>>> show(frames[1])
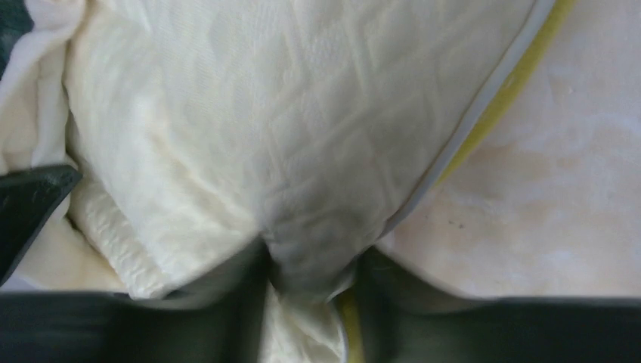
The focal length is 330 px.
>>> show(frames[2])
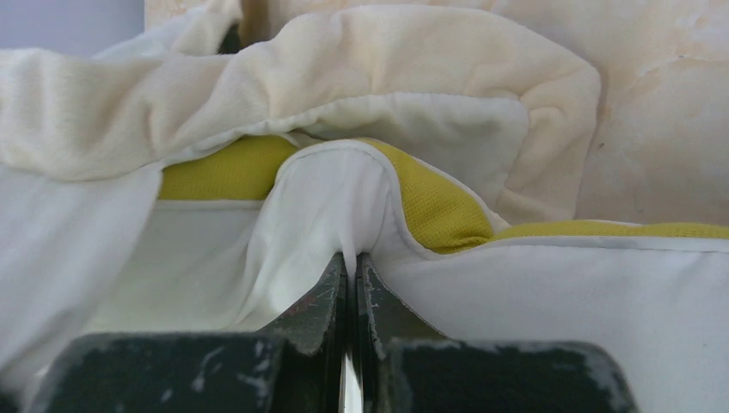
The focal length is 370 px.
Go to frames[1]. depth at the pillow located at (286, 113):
0.10 m
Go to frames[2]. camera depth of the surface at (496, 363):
0.03 m
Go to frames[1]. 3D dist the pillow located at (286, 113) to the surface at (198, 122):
0.05 m
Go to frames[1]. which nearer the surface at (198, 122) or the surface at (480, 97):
the surface at (480, 97)
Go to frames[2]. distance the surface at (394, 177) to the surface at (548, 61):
0.10 m
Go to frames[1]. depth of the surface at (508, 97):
0.13 m
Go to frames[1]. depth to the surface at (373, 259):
0.10 m
